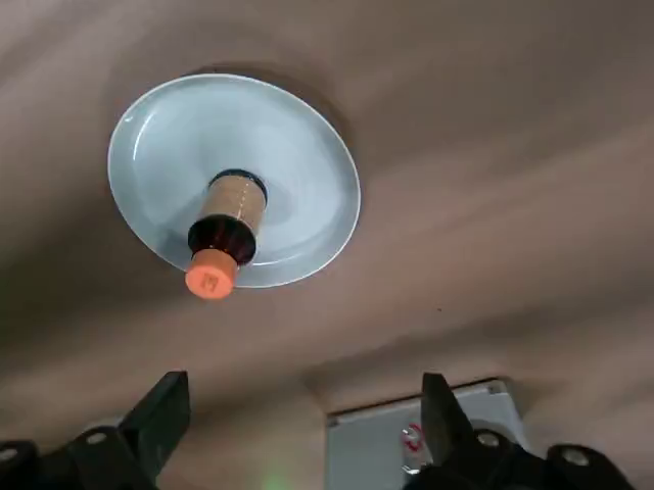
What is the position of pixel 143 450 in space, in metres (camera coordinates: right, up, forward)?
(-0.051, -0.055, 0.108)

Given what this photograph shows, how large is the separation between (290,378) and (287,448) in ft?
0.70

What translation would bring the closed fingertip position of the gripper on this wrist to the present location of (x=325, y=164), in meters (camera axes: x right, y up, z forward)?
(0.006, 0.114, 0.136)

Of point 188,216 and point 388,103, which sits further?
point 188,216

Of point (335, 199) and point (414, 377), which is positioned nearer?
point (335, 199)

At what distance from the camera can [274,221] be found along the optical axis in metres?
0.33

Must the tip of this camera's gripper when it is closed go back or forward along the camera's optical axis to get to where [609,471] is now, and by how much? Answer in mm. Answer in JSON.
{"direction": "back", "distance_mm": 71}

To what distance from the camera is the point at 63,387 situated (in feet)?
1.70

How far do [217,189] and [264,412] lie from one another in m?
0.39

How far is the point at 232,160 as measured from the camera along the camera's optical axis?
29.3 cm

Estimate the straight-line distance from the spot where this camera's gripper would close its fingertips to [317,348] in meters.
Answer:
0.30

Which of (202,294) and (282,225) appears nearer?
(202,294)

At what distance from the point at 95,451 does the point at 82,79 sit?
0.836ft

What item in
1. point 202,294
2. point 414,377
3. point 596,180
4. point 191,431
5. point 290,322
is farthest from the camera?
point 191,431

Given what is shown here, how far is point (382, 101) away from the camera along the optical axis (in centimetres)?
26.7

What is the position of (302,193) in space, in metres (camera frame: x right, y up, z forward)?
(-0.020, 0.045, 0.311)

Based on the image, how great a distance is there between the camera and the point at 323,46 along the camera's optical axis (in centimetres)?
24.5

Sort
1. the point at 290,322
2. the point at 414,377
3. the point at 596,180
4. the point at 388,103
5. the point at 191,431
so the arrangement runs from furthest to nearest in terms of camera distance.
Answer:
the point at 191,431
the point at 414,377
the point at 290,322
the point at 596,180
the point at 388,103

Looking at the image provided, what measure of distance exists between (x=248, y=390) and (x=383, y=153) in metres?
0.37

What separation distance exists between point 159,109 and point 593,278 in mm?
400

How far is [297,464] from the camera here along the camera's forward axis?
680 mm

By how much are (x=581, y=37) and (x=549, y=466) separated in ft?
0.84

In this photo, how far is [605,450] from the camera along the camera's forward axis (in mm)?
631

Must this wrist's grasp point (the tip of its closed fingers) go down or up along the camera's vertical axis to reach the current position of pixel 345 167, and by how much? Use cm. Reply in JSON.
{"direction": "up", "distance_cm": 11.0}

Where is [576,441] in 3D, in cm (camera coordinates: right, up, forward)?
(38.7, -29.8, 61.3)

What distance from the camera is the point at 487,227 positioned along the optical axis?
337 millimetres

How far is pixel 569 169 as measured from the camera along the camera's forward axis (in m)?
0.30
